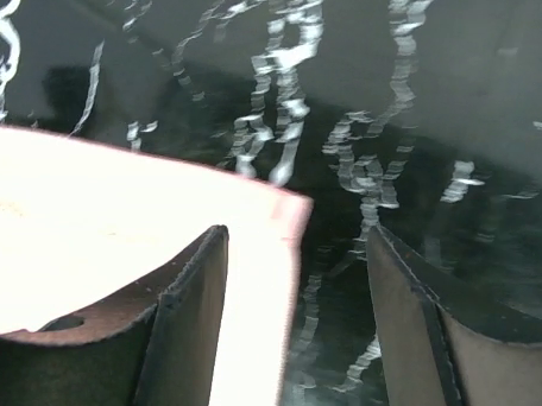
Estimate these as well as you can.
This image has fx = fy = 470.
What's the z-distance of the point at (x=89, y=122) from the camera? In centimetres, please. 20 centimetres
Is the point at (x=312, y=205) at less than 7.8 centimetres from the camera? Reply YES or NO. NO
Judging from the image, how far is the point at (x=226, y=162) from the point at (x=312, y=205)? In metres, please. 0.04 metres
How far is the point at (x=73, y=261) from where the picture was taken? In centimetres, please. 20 centimetres
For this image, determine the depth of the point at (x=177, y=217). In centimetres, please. 19 centimetres
